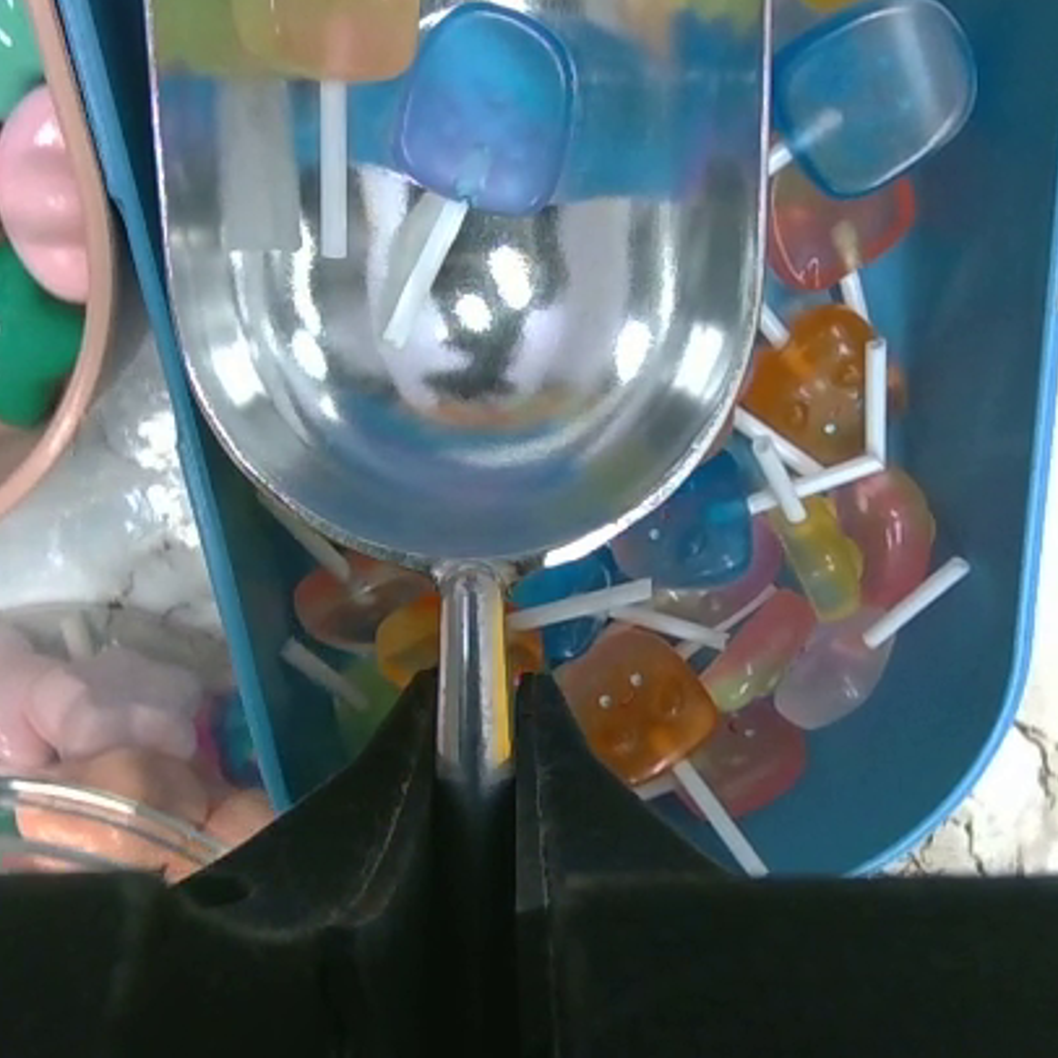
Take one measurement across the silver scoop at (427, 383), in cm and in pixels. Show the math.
Actual size ~ 5.7 cm
Opposite edges: (198, 399), (747, 361)
Size in pixels = sqrt((747 - 198)**2 + (399 - 361)**2) = 550 px
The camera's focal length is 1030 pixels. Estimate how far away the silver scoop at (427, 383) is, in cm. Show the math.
Depth = focal length * actual size / size in pixels = 1030 * 5.7 / 550 = 10.7 cm
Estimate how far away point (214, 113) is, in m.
0.098
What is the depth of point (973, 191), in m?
0.125
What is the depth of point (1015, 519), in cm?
12.9
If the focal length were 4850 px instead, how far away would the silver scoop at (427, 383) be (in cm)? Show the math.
Depth = focal length * actual size / size in pixels = 4850 * 5.7 / 550 = 50.3 cm
